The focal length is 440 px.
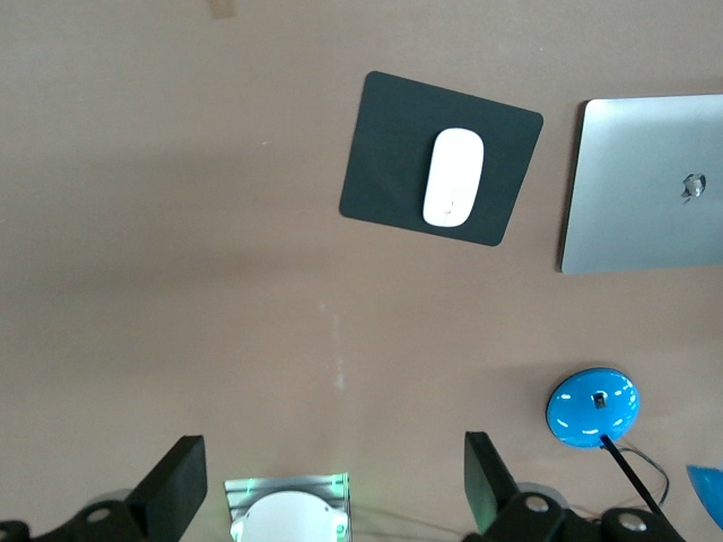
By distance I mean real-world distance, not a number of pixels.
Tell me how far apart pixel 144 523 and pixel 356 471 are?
63.0 centimetres

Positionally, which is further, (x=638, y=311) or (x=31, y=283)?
(x=638, y=311)

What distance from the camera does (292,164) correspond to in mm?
492

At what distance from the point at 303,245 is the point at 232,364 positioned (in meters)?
0.198

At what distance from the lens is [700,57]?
1.567 feet

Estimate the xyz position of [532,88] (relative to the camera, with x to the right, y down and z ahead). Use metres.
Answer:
(0.184, -0.206, 0.478)

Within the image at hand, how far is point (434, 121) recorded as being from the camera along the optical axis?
19.05 inches

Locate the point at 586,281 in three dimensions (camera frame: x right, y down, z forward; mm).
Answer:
(296, 8, 581)

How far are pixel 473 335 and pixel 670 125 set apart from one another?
0.341 meters

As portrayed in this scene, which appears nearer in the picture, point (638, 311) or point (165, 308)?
point (165, 308)

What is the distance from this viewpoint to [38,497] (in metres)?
0.662

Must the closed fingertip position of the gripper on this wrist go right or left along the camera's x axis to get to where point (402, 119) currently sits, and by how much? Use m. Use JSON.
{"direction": "right", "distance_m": 0.052}

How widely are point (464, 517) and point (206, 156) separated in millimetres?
707

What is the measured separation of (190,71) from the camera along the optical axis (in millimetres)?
446

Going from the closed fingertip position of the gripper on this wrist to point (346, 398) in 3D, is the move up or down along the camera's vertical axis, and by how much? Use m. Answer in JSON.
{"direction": "down", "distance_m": 0.113}

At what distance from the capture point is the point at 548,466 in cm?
71.8

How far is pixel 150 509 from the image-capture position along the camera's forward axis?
0.114 metres

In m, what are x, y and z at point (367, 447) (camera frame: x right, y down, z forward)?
(0.004, 0.264, 0.671)

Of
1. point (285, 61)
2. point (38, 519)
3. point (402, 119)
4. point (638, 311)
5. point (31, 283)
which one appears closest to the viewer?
point (285, 61)

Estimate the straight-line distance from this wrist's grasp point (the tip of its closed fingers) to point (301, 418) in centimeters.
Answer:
50.2

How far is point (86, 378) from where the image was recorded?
58.4cm

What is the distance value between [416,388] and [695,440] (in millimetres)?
492

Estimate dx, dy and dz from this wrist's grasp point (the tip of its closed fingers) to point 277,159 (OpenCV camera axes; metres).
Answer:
(-0.088, -0.192, 0.324)

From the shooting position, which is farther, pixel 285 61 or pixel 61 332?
pixel 61 332

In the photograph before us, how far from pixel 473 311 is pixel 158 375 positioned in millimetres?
434

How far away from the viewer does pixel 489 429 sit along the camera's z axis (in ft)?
2.214

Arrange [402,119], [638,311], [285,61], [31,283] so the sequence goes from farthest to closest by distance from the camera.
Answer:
1. [638,311]
2. [31,283]
3. [402,119]
4. [285,61]
